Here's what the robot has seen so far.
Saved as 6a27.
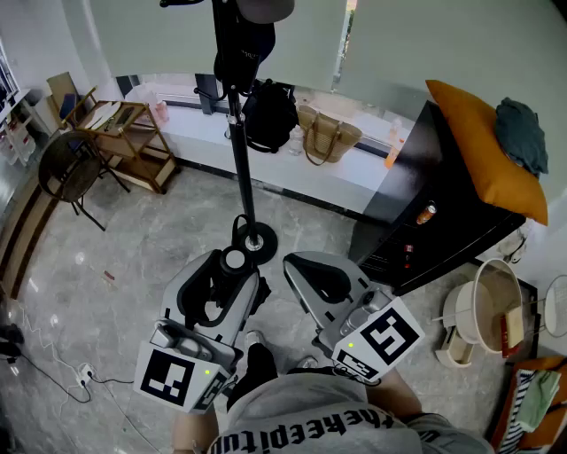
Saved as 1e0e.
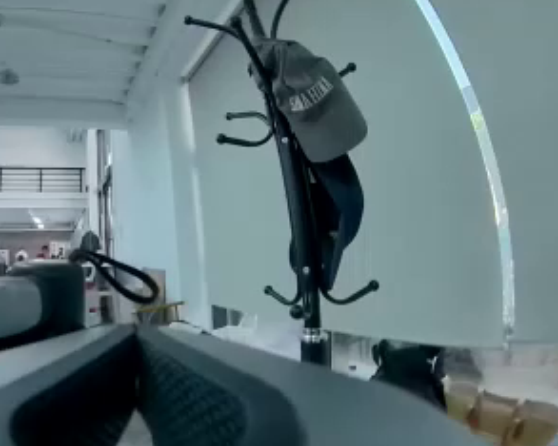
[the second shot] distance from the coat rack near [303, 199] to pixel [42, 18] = 2.2 m
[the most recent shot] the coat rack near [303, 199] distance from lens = 0.6 m
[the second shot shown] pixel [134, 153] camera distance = 2.6 m
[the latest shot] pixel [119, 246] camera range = 2.8 m
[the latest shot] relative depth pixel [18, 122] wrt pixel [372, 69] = 0.8 m
